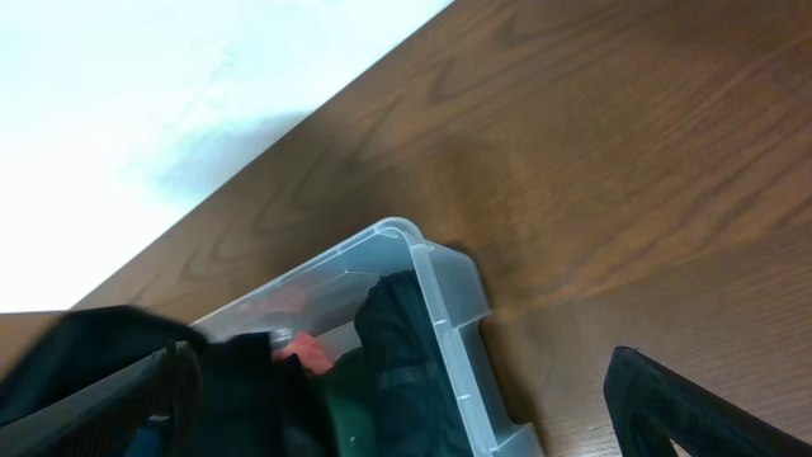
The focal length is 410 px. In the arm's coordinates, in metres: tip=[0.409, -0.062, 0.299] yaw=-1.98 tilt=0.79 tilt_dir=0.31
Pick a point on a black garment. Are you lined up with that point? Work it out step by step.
Black garment: pixel (419, 420)
Going straight down, the gripper lands at: (606, 308)
Error right in the image ≈ -0.141 m
Error up in the image ≈ -0.096 m
Image right, in the arm's axes = (cos(yaw), sin(yaw)) = (cos(-1.98), sin(-1.98)) = (-0.398, -0.917)
Image up, in the arm's axes = (-sin(yaw), cos(yaw)) = (0.917, -0.398)
Move = error right · image right + error up · image up = -0.141 · (-0.398, -0.917) + (-0.096) · (0.917, -0.398) = (-0.032, 0.168) m
Target = tip + move = (0.409, -0.062) + (-0.032, 0.168) = (0.377, 0.106) m
Length of the move = √((-0.032)² + 0.168²) = 0.171 m
Lined up (within 0.02 m)? 0.171 ≥ 0.02, so no
